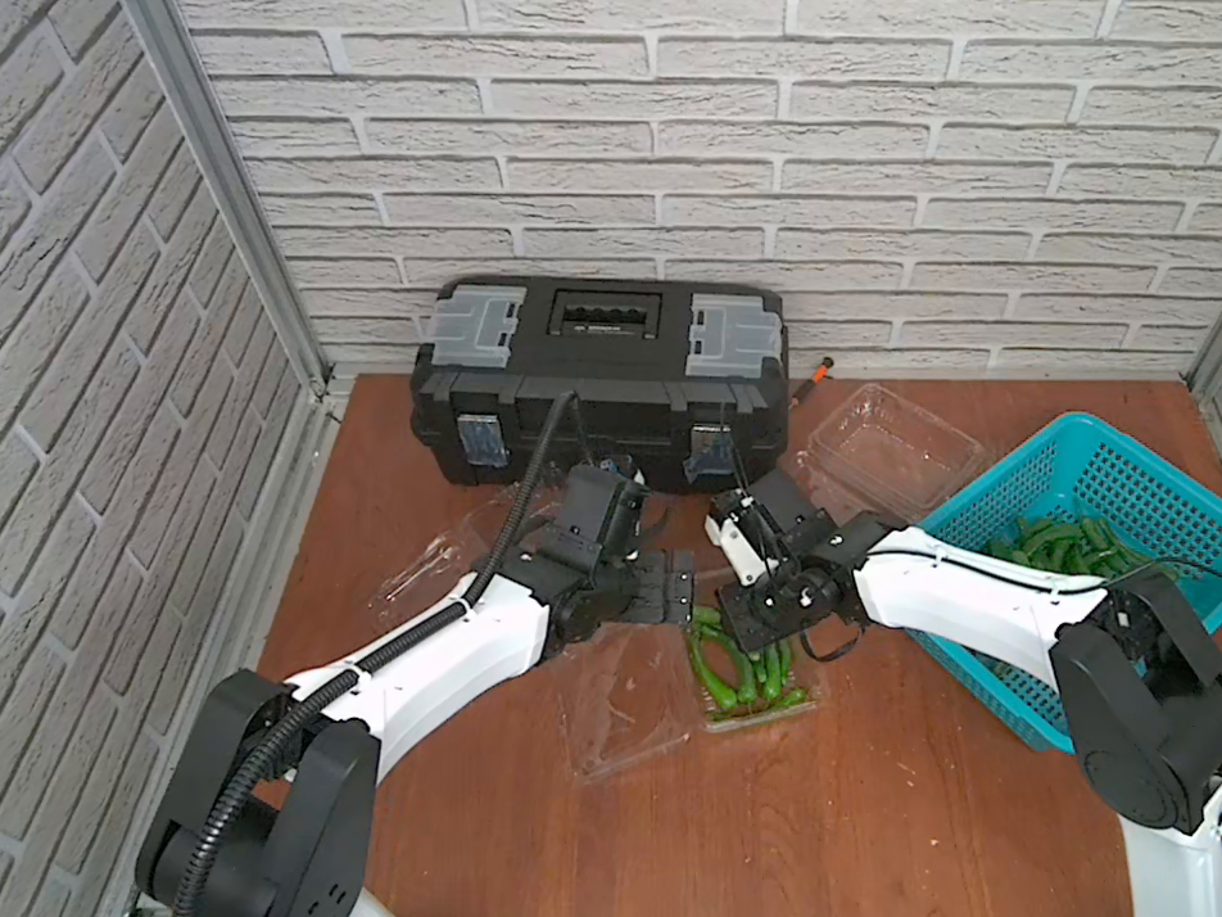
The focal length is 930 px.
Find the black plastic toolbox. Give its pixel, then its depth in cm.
(517, 374), 98.8 cm
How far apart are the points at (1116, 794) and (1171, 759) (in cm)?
4.1
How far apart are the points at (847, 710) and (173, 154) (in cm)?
89.3
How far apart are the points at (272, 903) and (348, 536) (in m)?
0.682
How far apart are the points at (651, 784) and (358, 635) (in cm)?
35.2
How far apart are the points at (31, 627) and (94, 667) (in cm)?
9.7
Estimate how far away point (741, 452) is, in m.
1.008
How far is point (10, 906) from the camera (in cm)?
73.7
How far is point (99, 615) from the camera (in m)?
0.835
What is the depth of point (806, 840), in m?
0.861
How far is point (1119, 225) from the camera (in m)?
1.105
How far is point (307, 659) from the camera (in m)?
0.977
